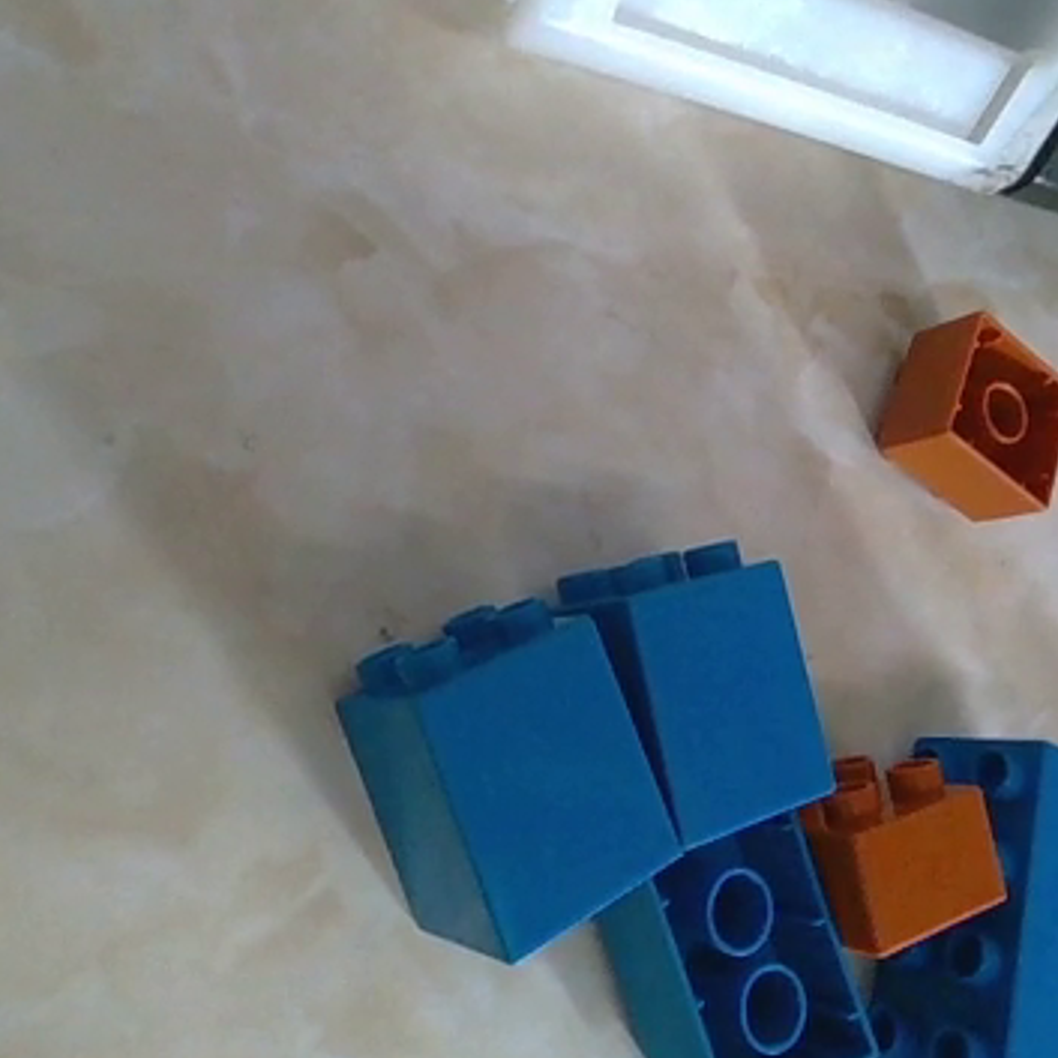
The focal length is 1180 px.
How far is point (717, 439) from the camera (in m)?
0.23
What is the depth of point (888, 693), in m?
0.24
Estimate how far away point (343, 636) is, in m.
0.19
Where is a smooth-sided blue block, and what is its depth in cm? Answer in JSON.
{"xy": [493, 735], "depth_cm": 16.4}
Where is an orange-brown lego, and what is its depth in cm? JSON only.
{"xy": [978, 409], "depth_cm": 24.3}
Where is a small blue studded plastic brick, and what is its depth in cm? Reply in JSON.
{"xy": [699, 624], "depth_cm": 18.5}
